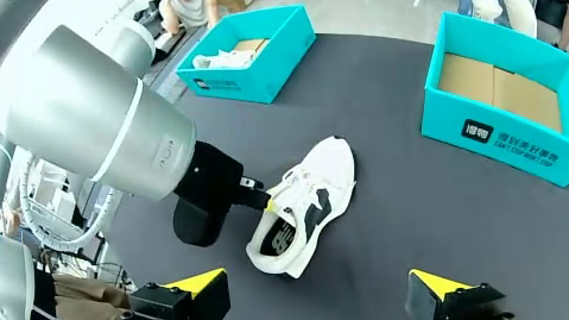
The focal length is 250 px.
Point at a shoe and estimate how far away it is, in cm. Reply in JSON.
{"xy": [313, 194], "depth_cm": 42.4}
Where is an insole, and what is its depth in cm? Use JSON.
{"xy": [278, 240], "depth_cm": 44.3}
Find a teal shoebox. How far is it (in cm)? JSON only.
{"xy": [505, 93], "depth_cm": 46.0}
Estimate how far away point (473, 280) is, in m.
0.355
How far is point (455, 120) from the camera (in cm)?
39.6
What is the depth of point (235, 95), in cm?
68.4
